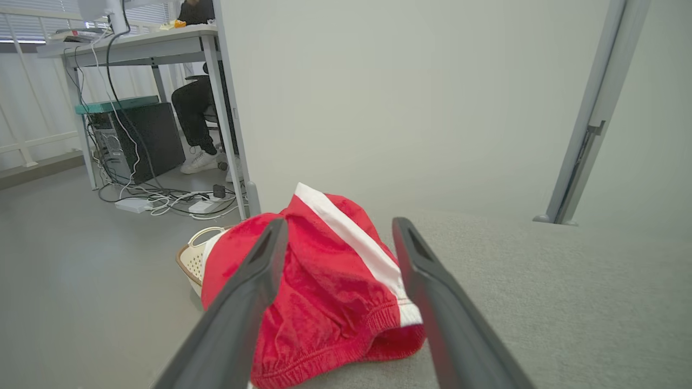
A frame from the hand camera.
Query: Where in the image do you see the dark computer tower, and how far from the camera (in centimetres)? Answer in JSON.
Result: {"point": [151, 140], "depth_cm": 164.1}
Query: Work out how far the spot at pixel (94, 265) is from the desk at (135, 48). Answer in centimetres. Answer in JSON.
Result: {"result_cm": 84.1}
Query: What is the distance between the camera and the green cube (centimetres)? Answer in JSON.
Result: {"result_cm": null}
